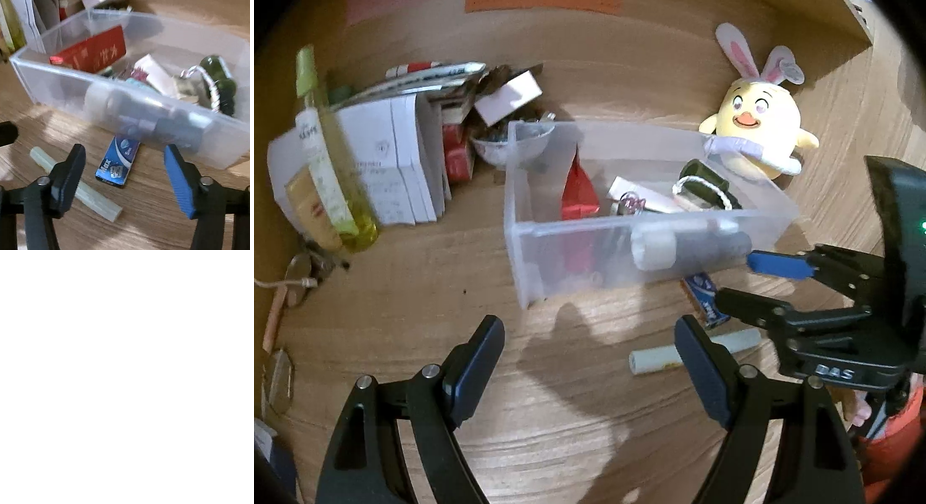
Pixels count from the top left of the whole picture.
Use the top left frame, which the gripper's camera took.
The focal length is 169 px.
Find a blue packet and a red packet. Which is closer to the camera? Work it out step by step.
Blue packet: pixel (118, 161), depth ≈ 14.9 cm
Red packet: pixel (96, 53), depth ≈ 22.1 cm
Depths: 14.9 < 22.1
Closer: blue packet
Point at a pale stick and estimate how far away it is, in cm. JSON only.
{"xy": [99, 201], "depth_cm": 12.0}
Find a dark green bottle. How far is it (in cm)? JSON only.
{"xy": [217, 72], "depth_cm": 17.6}
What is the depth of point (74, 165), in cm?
8.6
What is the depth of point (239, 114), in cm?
15.0
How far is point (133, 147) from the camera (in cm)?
16.0
